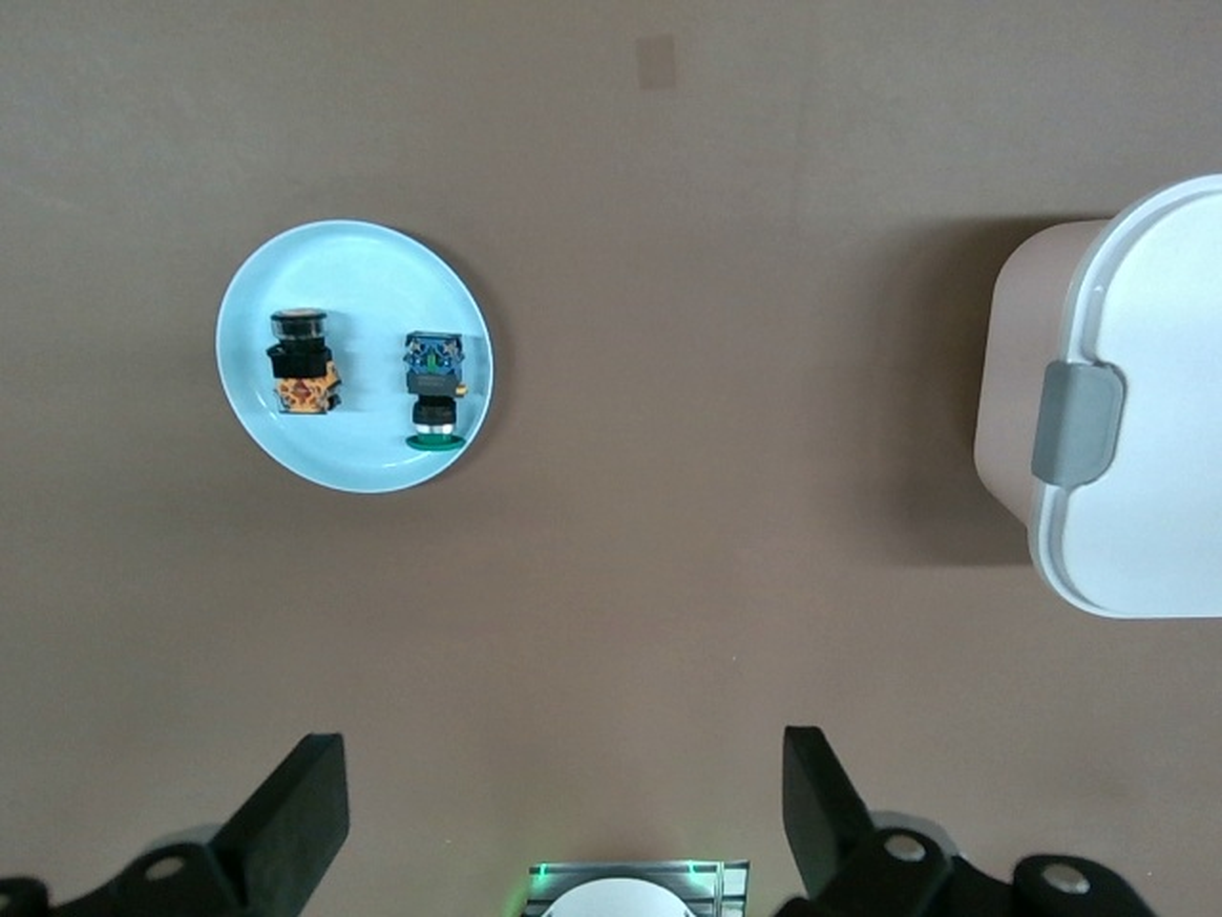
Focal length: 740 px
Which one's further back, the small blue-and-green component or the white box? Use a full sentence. Ranking the small blue-and-green component and the white box by depth, the farther comes out as the small blue-and-green component.
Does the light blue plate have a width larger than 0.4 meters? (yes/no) No.
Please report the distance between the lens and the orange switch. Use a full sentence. As far as I can tell, the orange switch is 0.486 meters from the camera.
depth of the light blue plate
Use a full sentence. The light blue plate sits 0.532 meters from the camera.
